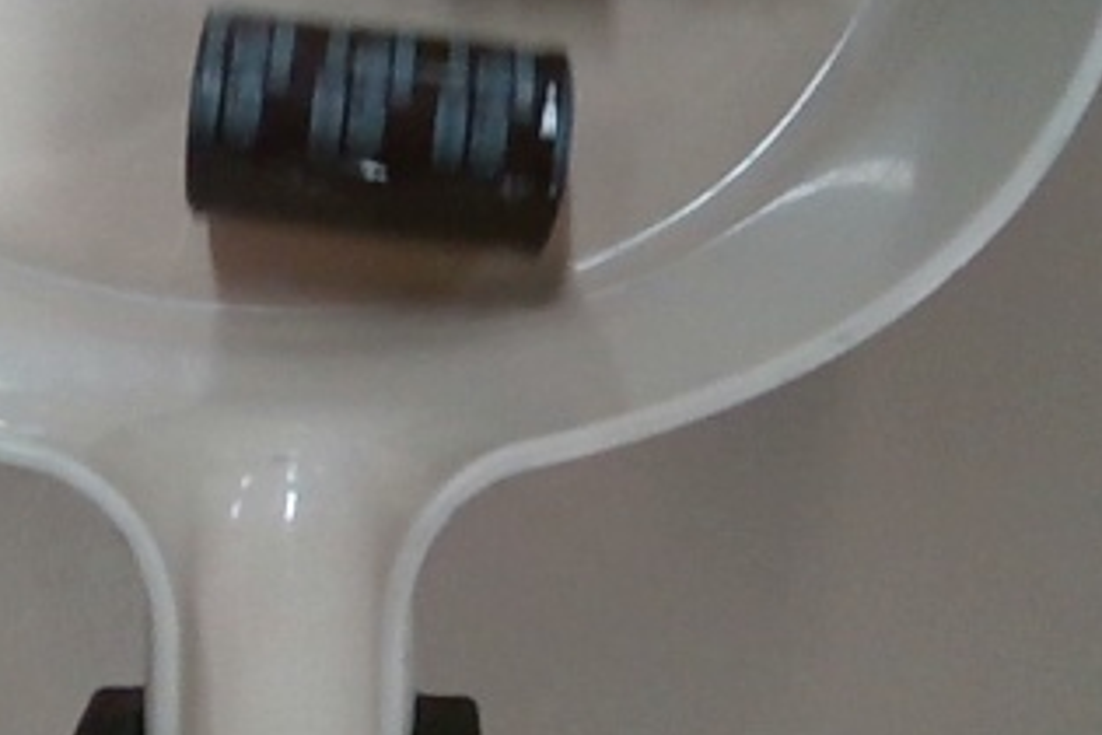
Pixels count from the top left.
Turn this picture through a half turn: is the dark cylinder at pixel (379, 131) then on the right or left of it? right
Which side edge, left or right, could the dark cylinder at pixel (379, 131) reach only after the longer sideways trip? right
